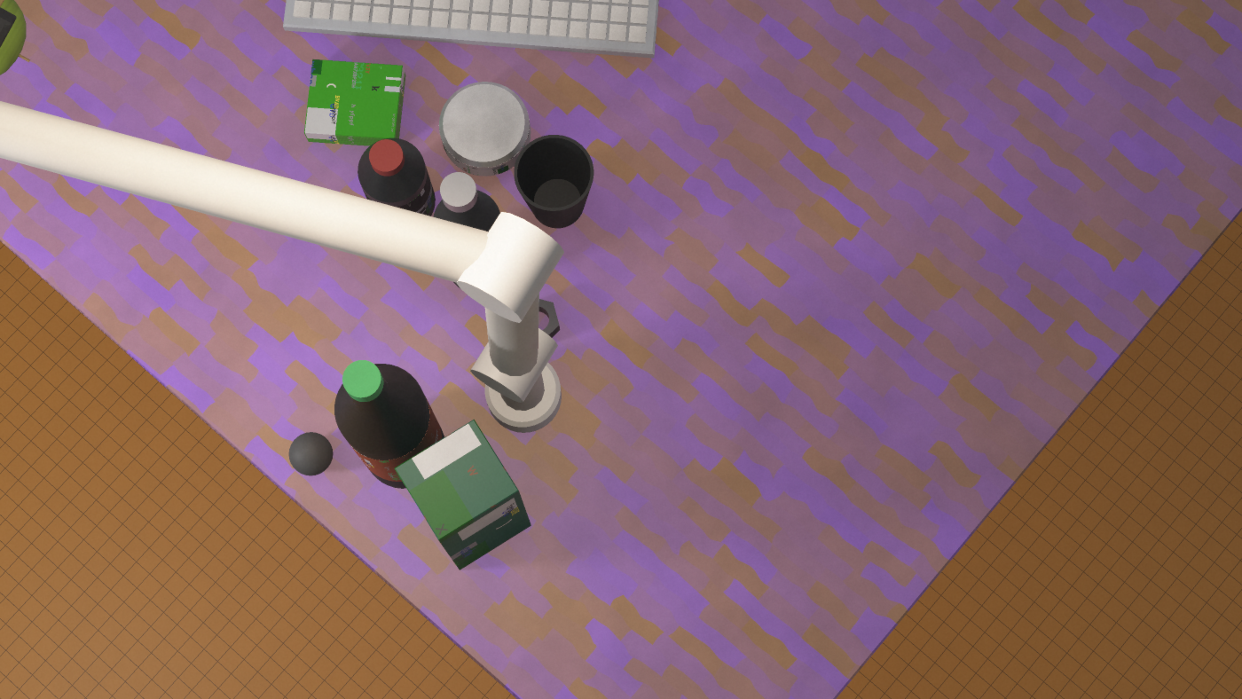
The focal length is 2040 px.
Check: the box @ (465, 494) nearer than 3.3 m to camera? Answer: yes
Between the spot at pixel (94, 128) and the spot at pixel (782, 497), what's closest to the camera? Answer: spot at pixel (94, 128)
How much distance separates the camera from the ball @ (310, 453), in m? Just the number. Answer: 1.84
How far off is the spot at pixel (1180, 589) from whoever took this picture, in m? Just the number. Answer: 2.49
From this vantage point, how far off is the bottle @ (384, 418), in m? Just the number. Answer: 1.65
